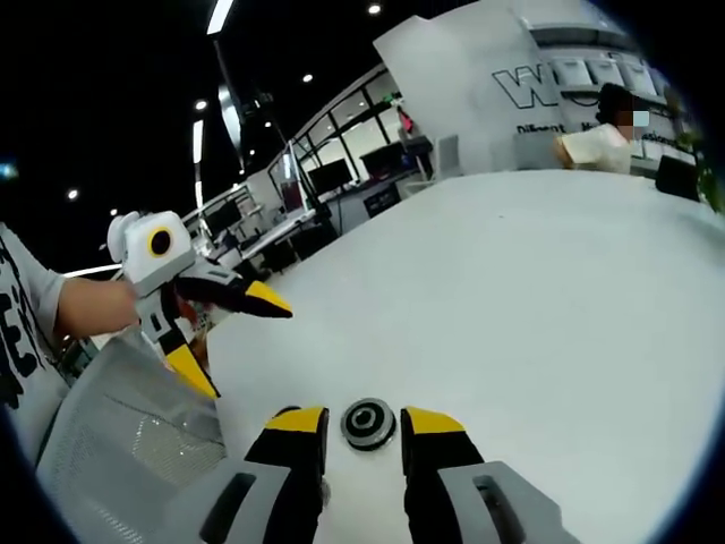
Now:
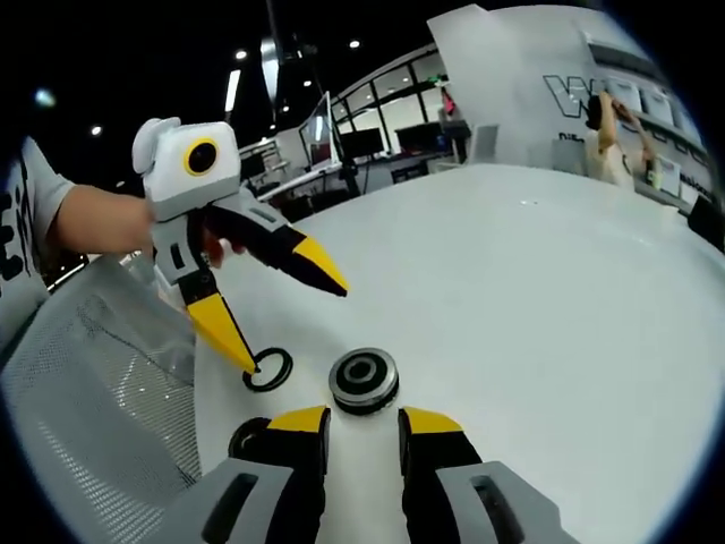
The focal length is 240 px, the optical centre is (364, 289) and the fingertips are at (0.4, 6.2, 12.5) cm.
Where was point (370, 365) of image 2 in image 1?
[371, 413]
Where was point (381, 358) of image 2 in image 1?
[378, 406]
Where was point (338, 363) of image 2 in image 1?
[346, 412]
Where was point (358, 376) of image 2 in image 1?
[362, 423]
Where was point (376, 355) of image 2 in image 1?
[375, 404]
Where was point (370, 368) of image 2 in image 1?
[371, 416]
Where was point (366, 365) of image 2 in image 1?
[368, 413]
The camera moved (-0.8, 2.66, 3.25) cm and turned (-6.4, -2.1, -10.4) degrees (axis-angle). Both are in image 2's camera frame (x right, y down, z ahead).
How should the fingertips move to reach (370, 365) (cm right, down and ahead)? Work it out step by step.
Match in image 1: (371, 413)
Lens distortion: too large to triangulate
Depth ~ 13.6 cm
Right of the camera = (x - centre x) * depth / focal length = (370 - 364) * 13.6 / 240 = 0.3 cm
Down from the camera = (y - centre y) * depth / focal length = (365 - 289) * 13.6 / 240 = 4.3 cm
From the fingertips = (right, down, depth) - fingertips = (0.3, 4.3, 13.6) - (0.4, 6.2, 12.5) = (-0.1, -1.9, 1.1) cm
Is that point where the fingertips would close? maybe
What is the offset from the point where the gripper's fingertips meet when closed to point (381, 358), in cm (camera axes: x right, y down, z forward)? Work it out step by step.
Match in image 1: (378, 406)
Lens distortion: too large to triangulate
Depth ~ 13.9 cm
Right of the camera = (x - centre x) * depth / focal length = (381 - 364) * 13.9 / 240 = 1.0 cm
Down from the camera = (y - centre y) * depth / focal length = (358 - 289) * 13.9 / 240 = 4.0 cm
From the fingertips = (right, down, depth) - fingertips = (1.0, 4.0, 13.9) - (0.4, 6.2, 12.5) = (0.6, -2.2, 1.4) cm
Is that point where the fingertips would close? no
